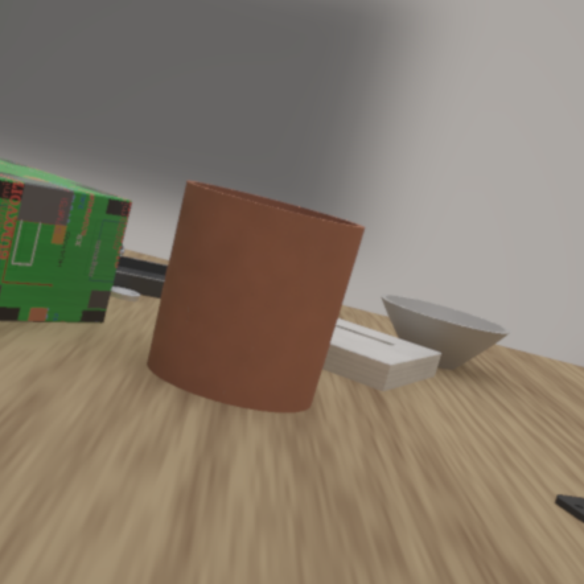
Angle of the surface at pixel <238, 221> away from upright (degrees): 1
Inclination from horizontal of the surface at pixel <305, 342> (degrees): 88
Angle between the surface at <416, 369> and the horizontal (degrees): 90
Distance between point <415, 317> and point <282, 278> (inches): 9.5
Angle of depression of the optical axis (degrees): 7
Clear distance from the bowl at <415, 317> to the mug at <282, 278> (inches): 5.3
